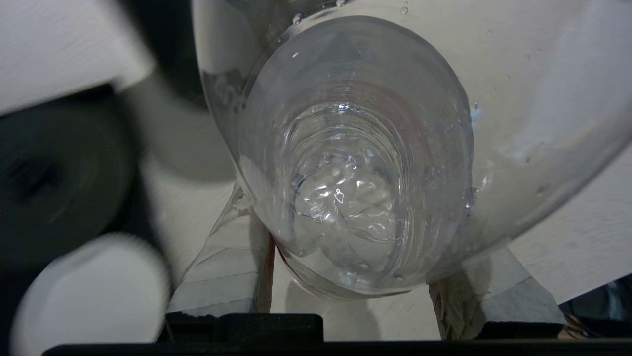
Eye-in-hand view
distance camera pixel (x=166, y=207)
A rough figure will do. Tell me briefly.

Seen from the camera, pixel (x=166, y=207) lies at a depth of 0.27 m.

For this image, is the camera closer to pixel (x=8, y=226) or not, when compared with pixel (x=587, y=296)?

yes

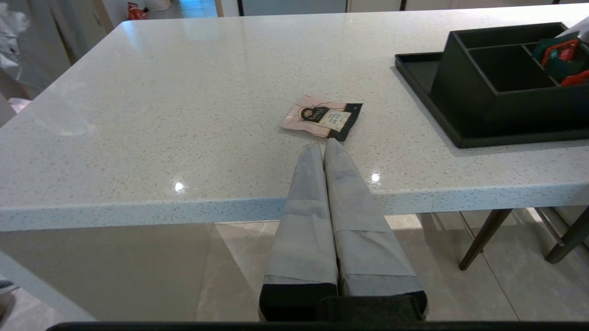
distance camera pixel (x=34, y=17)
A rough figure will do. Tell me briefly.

Seen from the camera, pixel (x=34, y=17) lies at a depth of 1.00 m.

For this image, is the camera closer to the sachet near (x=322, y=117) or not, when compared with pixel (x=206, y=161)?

no

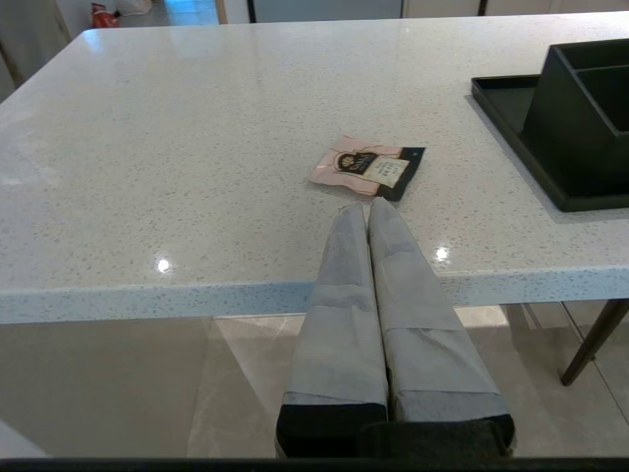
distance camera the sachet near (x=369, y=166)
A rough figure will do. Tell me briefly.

Seen from the camera, the sachet near (x=369, y=166) lies at a depth of 0.40 m.

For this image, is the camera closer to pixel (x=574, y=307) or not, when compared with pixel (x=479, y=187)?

no

